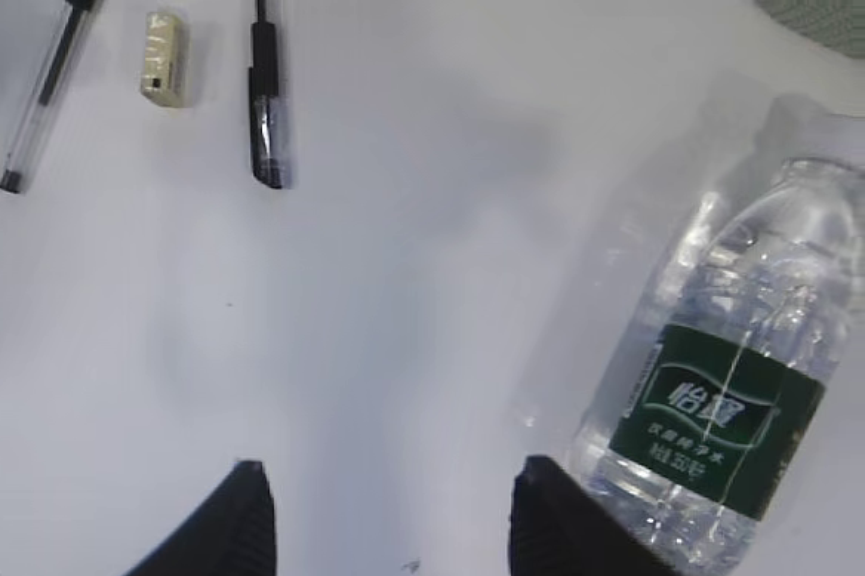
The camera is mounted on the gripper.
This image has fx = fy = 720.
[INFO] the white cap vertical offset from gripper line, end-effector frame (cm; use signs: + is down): -2.6
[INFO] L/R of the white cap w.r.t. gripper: right
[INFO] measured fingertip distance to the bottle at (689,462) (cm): 17.2
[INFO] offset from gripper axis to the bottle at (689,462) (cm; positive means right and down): [10.8, 7.6]
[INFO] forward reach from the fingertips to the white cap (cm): 16.8
